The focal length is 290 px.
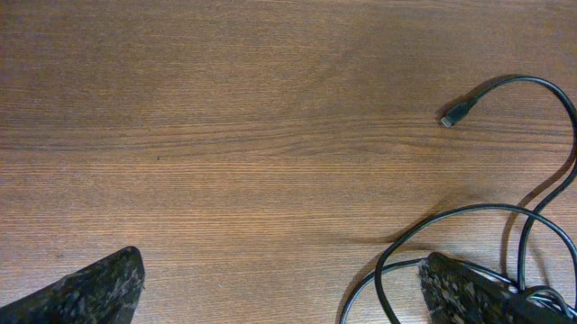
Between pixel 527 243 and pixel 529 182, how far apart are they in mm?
65

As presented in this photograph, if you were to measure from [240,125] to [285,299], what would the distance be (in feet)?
0.570

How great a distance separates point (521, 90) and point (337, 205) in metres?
0.254

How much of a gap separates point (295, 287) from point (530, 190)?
0.272 metres

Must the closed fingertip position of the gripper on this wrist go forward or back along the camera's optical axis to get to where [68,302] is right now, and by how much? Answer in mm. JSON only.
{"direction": "back", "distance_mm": 33}

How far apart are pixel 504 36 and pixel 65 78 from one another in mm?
483

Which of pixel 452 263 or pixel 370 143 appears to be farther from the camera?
pixel 370 143

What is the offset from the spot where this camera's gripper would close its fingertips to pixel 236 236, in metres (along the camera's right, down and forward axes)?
(-0.049, 0.036, 0.184)

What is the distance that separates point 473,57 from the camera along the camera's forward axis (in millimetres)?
332

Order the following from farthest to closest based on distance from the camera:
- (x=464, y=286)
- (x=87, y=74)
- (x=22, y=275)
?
(x=87, y=74)
(x=22, y=275)
(x=464, y=286)

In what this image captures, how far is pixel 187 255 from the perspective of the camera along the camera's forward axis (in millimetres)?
273

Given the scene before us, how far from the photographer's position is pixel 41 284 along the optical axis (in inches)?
10.17

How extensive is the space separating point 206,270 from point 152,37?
24.3cm

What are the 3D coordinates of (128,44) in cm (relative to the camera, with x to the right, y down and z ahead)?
(-16.6, -12.3, 30.0)

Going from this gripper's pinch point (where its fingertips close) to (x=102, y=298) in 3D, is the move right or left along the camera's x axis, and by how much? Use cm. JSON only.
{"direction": "left", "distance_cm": 4.6}

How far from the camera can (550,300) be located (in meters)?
0.279

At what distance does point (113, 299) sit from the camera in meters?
0.078

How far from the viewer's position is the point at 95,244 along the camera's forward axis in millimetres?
267

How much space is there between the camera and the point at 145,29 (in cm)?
30.4

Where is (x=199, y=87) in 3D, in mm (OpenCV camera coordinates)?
(-92, -77, 299)

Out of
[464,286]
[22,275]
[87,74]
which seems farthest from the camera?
[87,74]

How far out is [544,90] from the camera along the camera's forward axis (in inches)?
13.11

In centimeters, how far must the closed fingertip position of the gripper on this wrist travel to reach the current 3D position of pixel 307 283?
20.1

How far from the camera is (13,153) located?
10.77 inches

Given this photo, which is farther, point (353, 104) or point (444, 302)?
point (353, 104)

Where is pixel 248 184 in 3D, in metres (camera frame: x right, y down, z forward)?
(-0.040, 0.021, 0.288)

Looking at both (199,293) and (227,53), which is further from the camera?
(227,53)
